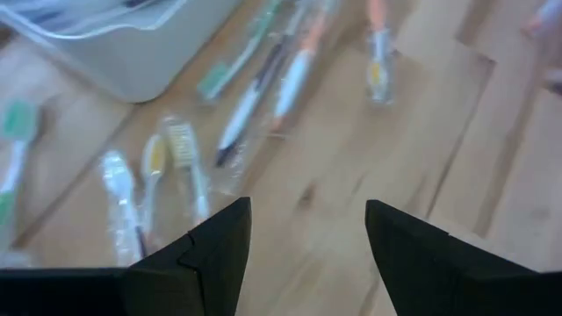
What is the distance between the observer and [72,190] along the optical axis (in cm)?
18.8

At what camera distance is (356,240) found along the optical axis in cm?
19.6

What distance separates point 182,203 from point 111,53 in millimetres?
99

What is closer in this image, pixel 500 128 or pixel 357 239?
pixel 357 239

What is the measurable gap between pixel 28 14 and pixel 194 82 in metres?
0.102

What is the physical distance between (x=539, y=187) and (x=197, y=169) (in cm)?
26.2

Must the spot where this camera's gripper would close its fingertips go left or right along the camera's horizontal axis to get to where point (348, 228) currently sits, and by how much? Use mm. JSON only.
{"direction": "right", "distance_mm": 35}

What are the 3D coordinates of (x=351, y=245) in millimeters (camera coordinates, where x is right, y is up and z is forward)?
(47, -58, 195)

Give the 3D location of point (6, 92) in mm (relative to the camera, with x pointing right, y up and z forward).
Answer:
(-199, 49, 203)

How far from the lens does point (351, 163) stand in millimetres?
212

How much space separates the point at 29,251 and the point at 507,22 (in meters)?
0.424

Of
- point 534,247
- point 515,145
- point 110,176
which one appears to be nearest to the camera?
point 110,176

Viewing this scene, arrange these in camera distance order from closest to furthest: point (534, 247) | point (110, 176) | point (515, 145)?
point (110, 176) → point (534, 247) → point (515, 145)

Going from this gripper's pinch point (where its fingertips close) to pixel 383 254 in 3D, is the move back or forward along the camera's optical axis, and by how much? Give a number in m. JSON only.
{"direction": "back", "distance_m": 0.018}

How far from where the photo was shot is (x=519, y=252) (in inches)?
8.03

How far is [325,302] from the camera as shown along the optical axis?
183 millimetres

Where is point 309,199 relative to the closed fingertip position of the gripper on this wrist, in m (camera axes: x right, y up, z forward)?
(0.008, -0.009, 0.091)

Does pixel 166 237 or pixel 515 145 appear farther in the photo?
pixel 515 145

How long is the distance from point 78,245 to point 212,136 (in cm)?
11.0

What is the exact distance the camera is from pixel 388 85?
0.234m

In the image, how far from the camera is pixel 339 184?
20.6 centimetres

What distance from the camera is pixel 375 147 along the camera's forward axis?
21.7cm

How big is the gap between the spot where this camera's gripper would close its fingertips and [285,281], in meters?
0.096

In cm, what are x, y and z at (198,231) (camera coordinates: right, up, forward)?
(-2.3, -1.9, 7.7)

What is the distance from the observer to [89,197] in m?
0.187

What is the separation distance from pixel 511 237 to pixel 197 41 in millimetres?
274
